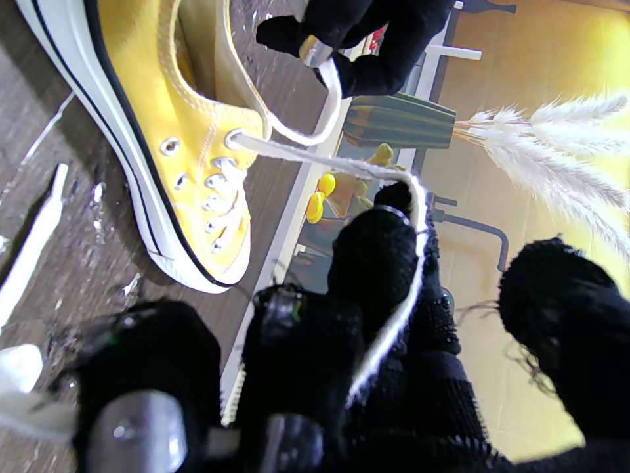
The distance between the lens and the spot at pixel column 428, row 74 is 68.7 cm.
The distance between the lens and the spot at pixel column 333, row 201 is 59.0 cm.
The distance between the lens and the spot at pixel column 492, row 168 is 61.8 cm.
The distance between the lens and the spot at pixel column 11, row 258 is 14.5 cm.
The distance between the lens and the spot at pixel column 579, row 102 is 63.4 cm.
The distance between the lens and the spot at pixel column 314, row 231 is 57.8 cm.
